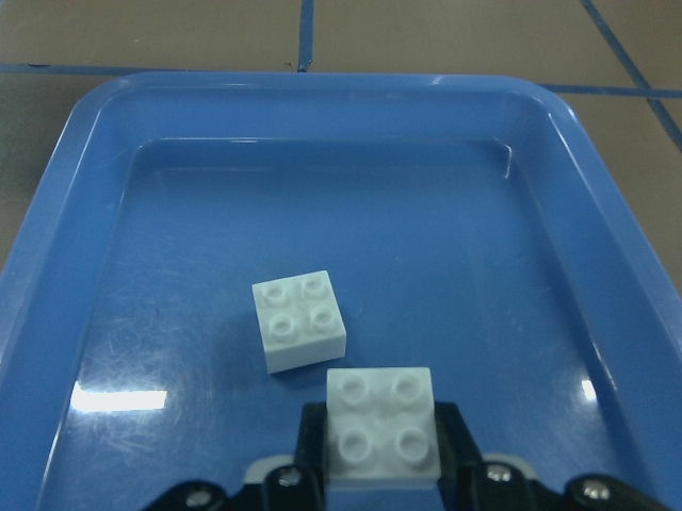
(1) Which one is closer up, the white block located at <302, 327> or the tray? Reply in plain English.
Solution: The white block is closest.
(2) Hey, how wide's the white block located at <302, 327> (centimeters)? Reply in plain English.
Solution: Something like 3.1 cm.
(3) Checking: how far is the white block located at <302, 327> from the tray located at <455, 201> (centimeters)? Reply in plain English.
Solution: It's about 12.1 cm.
